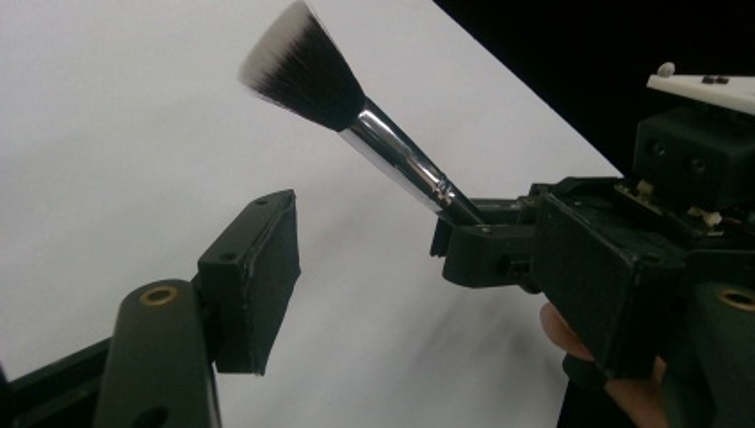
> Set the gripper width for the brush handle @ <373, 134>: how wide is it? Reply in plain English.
1.3 cm or so.
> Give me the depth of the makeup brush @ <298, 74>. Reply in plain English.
The camera is 9.7 cm from the makeup brush @ <298, 74>.
